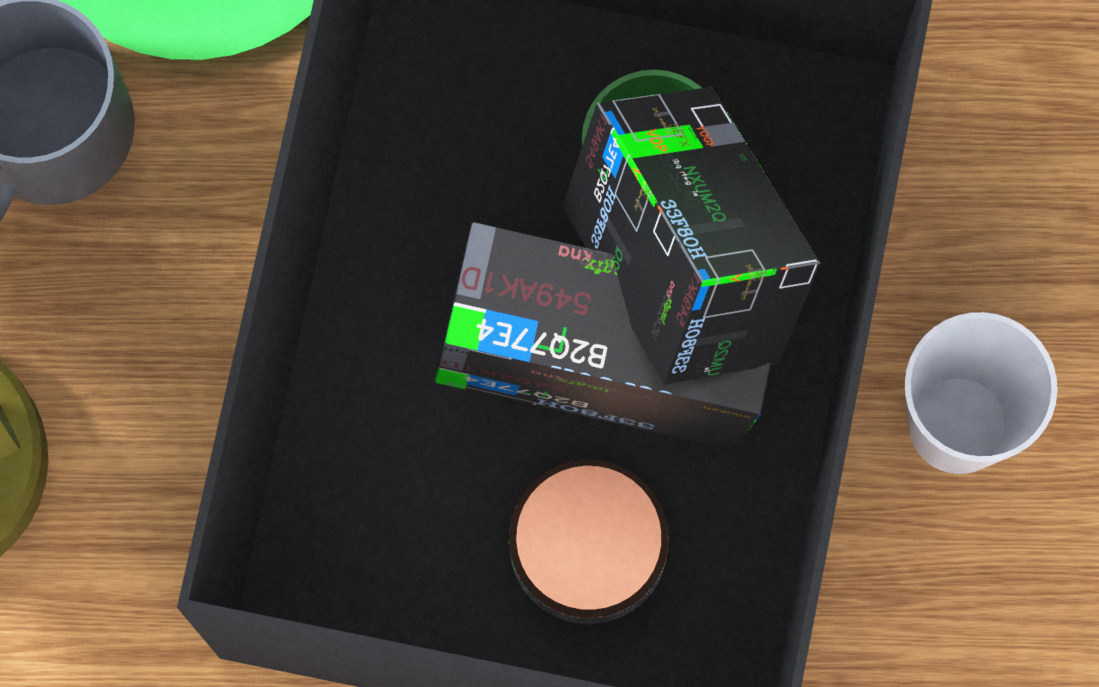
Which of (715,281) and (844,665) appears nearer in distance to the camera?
(715,281)

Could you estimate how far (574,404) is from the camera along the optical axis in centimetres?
190.8

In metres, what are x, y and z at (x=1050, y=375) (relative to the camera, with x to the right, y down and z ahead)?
(0.258, 0.017, 1.886)

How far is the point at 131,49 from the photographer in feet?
6.63

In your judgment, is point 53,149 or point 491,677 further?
point 53,149

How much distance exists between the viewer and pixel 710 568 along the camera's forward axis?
6.482ft

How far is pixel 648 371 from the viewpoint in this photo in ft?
6.03

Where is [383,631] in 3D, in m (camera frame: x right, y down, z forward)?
(-0.089, 0.155, 1.970)

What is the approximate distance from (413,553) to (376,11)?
0.999ft

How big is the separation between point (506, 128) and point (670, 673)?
0.31 meters

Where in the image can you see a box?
[690,234]

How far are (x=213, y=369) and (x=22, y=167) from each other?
6.20 inches

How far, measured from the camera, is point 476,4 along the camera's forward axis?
203.8cm

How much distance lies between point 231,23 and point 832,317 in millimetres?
369

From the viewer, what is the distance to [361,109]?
2.03m

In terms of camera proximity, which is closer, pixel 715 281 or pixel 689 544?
pixel 715 281

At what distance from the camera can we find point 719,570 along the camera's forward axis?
197.5 centimetres

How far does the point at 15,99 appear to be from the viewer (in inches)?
79.85

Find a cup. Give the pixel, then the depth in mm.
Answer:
[978, 392], 1993 mm
